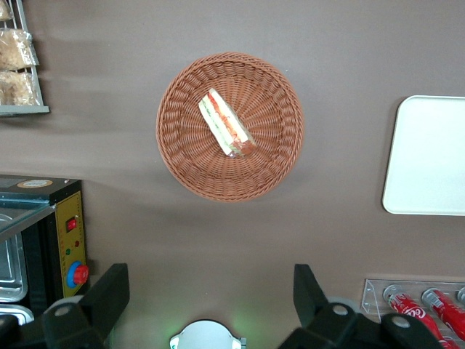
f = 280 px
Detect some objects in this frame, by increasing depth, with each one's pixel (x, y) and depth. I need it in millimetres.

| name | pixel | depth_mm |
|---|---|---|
| wrapped sandwich | [234, 139] | 495 |
| bagged bread | [17, 50] | 532 |
| black yellow toaster oven | [43, 262] | 536 |
| bagged bread | [21, 91] | 550 |
| brown wicker basket | [267, 103] | 587 |
| red soda can | [453, 316] | 622 |
| white tray | [426, 172] | 634 |
| red soda can | [399, 300] | 672 |

